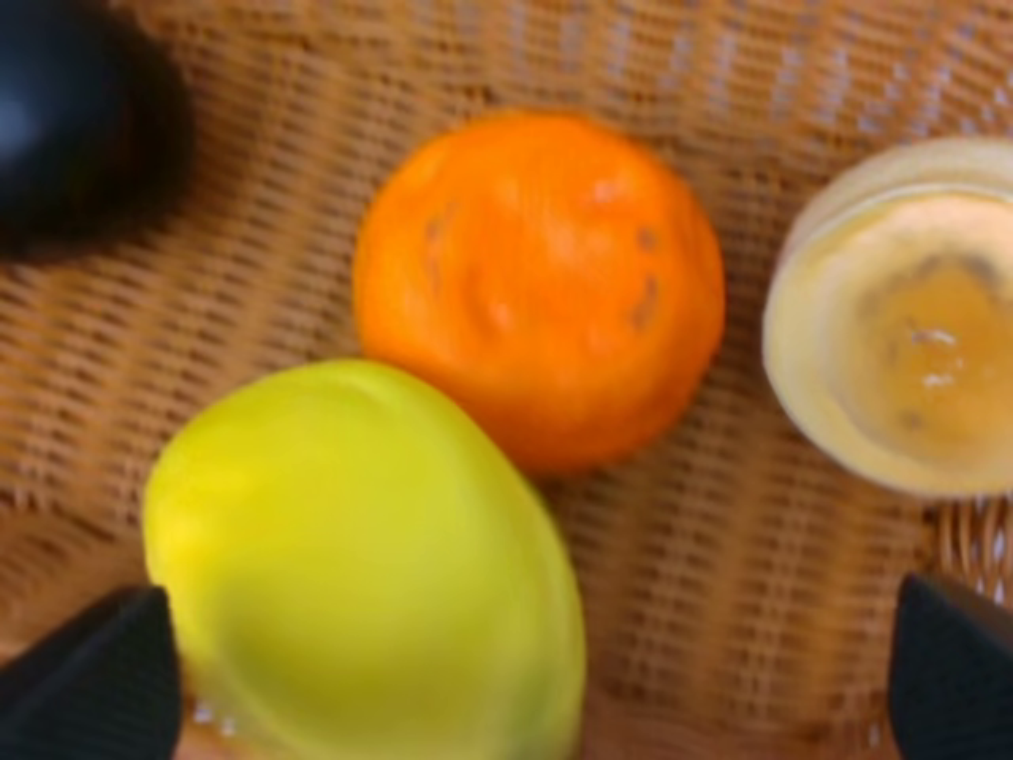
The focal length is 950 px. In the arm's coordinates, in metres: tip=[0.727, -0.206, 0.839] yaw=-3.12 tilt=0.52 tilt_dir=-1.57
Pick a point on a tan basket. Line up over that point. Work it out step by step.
Tan basket: at (697, 588)
Going straight down, the gripper lands at: (519, 572)
Offset right in the picture: about 0.042 m
Offset up in the picture: about -0.004 m
Picture right, in the arm's axes = (cos(yaw), sin(yaw)) = (cos(-3.12), sin(-3.12)) = (-1.000, -0.022)
Picture up, in the arm's axes = (-sin(yaw), cos(yaw)) = (0.022, -1.000)
Move = offset right * picture right + offset up * picture up = 0.042 * (-1.000, -0.022) + (-0.004) * (0.022, -1.000) = (-0.042, 0.003) m
Target = tip + move = (0.727, -0.206) + (-0.042, 0.003) = (0.685, -0.203) m
Distance to move = sqrt((-0.042)^2 + 0.003^2) = 0.042 m
Already lined up (within 0.02 m)? 0.042 >= 0.02, so no
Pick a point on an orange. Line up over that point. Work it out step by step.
Orange: at (542, 285)
Going straight down, the gripper lands at: (519, 572)
Offset right in the picture: about 0.003 m
Offset up in the picture: about 0.056 m
Picture right, in the arm's axes = (cos(yaw), sin(yaw)) = (cos(-3.12), sin(-3.12)) = (-1.000, -0.022)
Picture up, in the arm's axes = (-sin(yaw), cos(yaw)) = (0.022, -1.000)
Move = offset right * picture right + offset up * picture up = 0.003 * (-1.000, -0.022) + 0.056 * (0.022, -1.000) = (-0.002, -0.056) m
Target = tip + move = (0.727, -0.206) + (-0.002, -0.056) = (0.725, -0.262) m
Distance to move = sqrt((-0.002)^2 + (-0.056)^2) = 0.056 m
Already lined up (within 0.02 m)? 0.056 >= 0.02, so no
